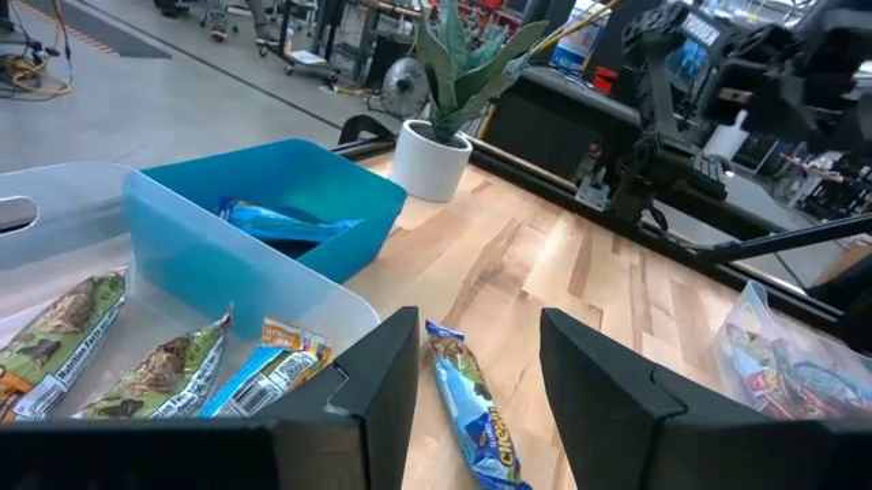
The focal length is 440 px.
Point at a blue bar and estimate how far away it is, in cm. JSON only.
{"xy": [469, 407], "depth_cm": 27.7}
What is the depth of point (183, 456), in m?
0.035
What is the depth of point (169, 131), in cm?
218.6
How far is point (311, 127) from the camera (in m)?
2.755
